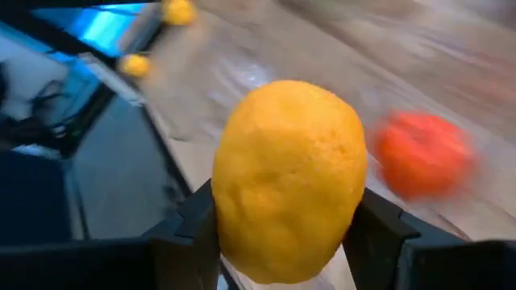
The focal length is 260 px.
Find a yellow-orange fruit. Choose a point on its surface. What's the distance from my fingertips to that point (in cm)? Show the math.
Where the fingertips would meet: pixel (288, 191), depth ≈ 10.9 cm
Yellow-orange fruit: pixel (288, 211), depth ≈ 7.5 cm
Forward = object depth - fingertip depth = 7.5 - 10.9 = -3.4 cm
Right of the fingertips ≈ -0.3 cm
Down from the fingertips ≈ 0.0 cm
Distance = √(forward² + right² + down²) = √((-3.4)² + (-0.3)² + 0.0²) = 3.4 cm
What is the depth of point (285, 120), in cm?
7.5
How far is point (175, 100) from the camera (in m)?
0.517
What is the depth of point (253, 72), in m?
0.430
